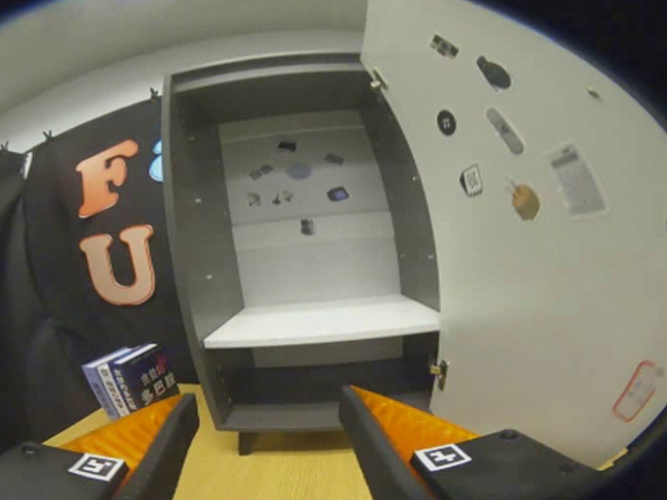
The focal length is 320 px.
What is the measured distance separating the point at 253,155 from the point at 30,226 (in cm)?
97.1

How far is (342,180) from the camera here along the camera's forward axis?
74.5 centimetres

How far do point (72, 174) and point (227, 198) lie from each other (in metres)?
0.76

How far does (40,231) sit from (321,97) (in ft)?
3.68

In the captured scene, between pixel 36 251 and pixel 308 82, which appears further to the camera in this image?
pixel 36 251

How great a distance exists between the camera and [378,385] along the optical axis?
662 millimetres

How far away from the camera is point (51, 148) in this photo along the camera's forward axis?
2.948 feet

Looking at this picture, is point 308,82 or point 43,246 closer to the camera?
point 308,82

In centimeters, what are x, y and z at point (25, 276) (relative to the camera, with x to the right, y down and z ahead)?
(-110.7, 6.8, 75.3)

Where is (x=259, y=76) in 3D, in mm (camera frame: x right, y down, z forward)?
(-122, -410, 543)

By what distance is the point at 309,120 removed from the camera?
2.474ft

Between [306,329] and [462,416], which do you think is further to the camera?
[306,329]

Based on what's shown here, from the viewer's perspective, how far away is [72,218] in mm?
862

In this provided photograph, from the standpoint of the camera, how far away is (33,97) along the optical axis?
1156 millimetres

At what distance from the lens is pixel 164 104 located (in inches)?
18.70

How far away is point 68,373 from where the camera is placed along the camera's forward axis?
778 millimetres

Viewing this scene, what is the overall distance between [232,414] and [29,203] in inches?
48.39

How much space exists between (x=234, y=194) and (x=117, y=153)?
0.59 meters

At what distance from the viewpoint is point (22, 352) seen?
0.67 meters

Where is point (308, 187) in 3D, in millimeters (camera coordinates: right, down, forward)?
(-54, -171, 742)

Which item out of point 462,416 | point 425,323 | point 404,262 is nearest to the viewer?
point 462,416

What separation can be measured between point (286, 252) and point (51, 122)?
171.8cm

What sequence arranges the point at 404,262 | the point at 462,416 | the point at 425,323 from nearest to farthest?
the point at 462,416 < the point at 425,323 < the point at 404,262
